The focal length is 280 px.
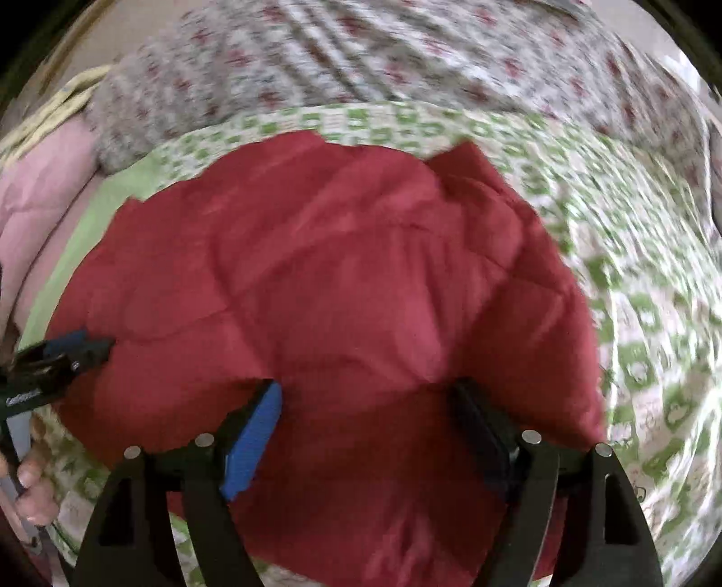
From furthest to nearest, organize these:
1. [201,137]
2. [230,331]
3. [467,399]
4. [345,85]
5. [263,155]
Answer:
[201,137], [345,85], [263,155], [230,331], [467,399]

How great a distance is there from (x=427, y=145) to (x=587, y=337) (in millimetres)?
354

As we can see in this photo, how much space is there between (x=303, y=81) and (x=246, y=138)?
0.150 m

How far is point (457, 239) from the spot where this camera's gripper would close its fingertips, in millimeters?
84

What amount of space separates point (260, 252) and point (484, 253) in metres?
0.110

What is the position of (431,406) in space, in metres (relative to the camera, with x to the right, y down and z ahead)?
(0.025, 0.037, 0.100)

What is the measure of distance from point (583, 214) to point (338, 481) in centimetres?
33.9

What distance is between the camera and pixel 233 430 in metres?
0.072

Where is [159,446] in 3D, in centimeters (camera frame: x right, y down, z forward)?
(-9.6, 6.4, 9.0)

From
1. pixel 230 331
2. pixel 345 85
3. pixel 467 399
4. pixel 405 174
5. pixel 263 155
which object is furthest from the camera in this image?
pixel 345 85

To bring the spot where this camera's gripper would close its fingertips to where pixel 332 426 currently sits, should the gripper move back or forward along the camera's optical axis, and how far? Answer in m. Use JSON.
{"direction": "back", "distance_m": 0.033}

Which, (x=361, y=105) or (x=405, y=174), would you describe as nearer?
(x=405, y=174)

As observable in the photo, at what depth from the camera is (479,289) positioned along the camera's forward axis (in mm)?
117

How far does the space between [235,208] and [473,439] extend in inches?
7.23

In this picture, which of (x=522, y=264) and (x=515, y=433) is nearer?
(x=515, y=433)

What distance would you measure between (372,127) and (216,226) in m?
0.348

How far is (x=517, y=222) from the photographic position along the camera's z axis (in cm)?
13.5

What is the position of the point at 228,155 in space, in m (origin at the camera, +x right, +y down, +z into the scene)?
(-0.122, -0.136, 0.196)

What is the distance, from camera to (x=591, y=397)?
77 millimetres

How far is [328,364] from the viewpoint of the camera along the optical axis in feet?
0.347

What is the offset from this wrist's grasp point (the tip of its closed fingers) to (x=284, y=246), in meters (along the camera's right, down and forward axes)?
(-0.041, -0.067, 0.001)

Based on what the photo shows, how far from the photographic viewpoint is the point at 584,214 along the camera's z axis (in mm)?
230

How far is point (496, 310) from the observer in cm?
11.1

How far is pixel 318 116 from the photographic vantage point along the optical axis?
0.385 meters

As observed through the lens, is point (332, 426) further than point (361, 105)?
No

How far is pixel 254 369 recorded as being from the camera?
108 millimetres

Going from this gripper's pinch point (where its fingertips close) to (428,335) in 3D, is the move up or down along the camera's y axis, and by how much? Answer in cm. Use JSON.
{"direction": "up", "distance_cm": 2.6}
